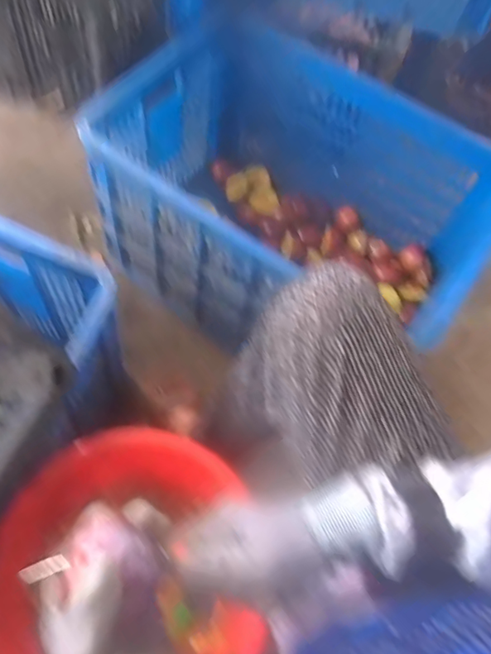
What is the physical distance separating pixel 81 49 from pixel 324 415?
0.892 metres

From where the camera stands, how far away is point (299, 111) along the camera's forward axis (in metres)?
0.883

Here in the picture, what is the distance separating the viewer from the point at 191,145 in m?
0.960

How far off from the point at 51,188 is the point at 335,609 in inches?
34.24

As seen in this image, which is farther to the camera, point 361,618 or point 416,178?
point 416,178

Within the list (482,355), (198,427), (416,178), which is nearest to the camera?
(198,427)

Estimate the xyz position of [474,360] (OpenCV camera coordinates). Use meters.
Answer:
(0.399, 0.059, 0.930)

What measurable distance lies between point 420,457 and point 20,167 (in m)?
0.911

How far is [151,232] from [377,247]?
43.3 cm

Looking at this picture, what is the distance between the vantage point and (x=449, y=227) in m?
0.879

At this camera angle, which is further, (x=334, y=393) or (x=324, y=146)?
(x=324, y=146)

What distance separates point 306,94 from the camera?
85.5cm

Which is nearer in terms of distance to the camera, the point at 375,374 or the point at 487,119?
the point at 375,374

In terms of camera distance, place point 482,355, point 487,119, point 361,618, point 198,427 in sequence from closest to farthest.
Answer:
1. point 361,618
2. point 198,427
3. point 482,355
4. point 487,119

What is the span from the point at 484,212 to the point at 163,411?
597mm

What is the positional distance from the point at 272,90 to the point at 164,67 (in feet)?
0.627

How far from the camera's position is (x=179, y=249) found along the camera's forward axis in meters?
0.749

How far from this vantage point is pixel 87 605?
25.9 centimetres

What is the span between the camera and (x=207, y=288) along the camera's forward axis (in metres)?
0.775

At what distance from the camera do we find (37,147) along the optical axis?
100.7 centimetres

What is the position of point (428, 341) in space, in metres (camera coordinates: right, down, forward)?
(0.327, 0.027, 0.951)

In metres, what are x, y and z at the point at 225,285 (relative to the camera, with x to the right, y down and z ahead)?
(-0.030, -0.060, 0.739)

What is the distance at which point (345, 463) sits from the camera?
41.2cm
